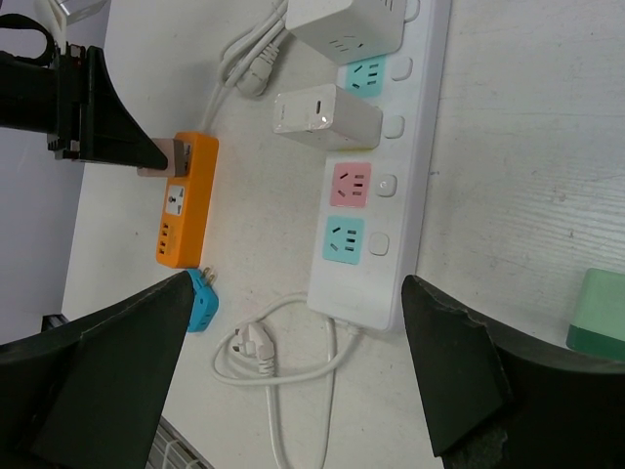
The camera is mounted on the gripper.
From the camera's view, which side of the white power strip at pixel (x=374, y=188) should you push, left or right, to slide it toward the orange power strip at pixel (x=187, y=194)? right
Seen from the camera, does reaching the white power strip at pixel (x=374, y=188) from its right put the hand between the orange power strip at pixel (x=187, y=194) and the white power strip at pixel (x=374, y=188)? no
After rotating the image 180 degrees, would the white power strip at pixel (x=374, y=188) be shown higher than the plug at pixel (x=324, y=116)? yes
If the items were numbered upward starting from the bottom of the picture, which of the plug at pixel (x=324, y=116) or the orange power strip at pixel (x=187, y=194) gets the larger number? the plug
